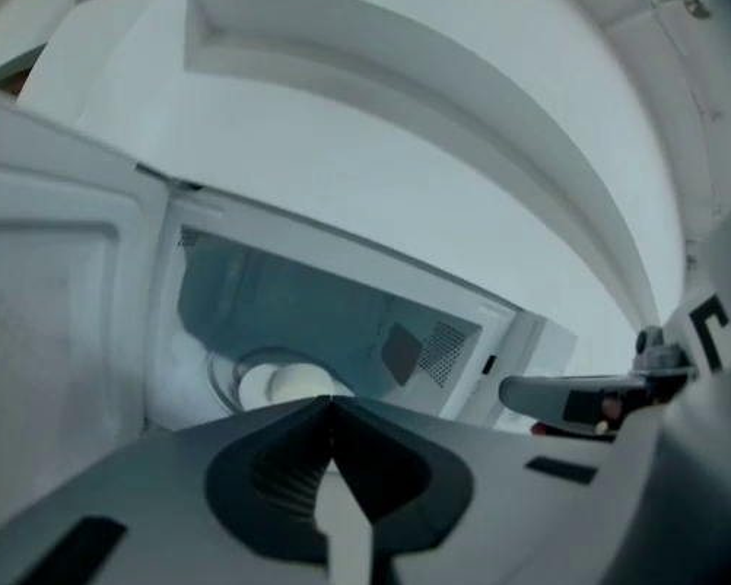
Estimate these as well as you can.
| further back: the spot at (232, 328) or the spot at (505, 210) | the spot at (505, 210) |
| deeper object, the spot at (145, 251) vs the spot at (212, 123) | the spot at (212, 123) |
| depth to the spot at (461, 104) | 17.5 inches |
| depth to the spot at (314, 114) | 14.8 inches |
